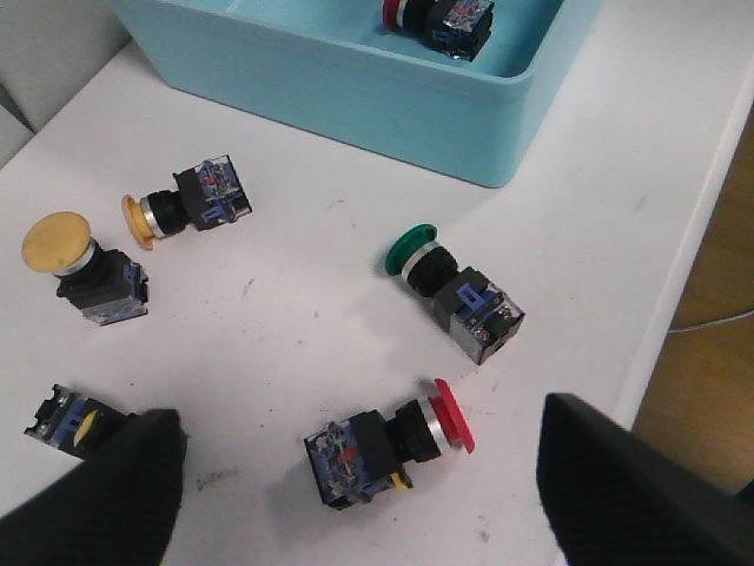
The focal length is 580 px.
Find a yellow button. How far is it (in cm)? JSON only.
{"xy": [55, 242], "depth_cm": 31.2}
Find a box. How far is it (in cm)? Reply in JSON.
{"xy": [315, 65], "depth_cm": 34.1}
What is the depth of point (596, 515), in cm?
8.5
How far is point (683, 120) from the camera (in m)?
0.375
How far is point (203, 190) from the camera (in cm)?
37.4
